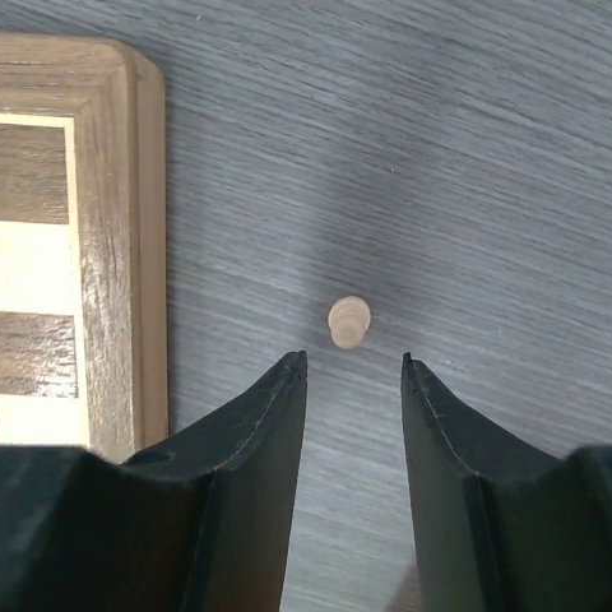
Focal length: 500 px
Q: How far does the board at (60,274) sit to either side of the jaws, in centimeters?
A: left by 9.6 cm
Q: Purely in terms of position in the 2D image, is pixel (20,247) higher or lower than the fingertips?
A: higher
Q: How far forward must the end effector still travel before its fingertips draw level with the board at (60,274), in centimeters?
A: about 3.0 cm
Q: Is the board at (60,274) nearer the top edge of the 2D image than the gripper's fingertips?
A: yes
